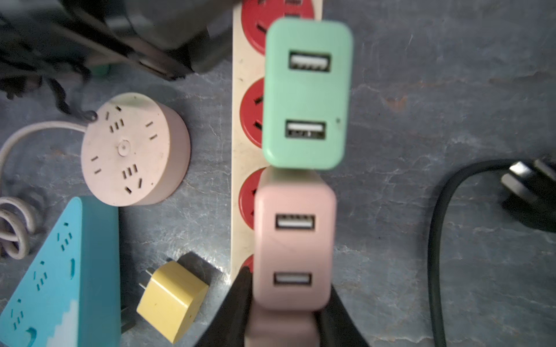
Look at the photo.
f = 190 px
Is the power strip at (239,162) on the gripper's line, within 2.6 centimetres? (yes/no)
No.
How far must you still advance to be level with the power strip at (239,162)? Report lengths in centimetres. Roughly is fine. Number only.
3
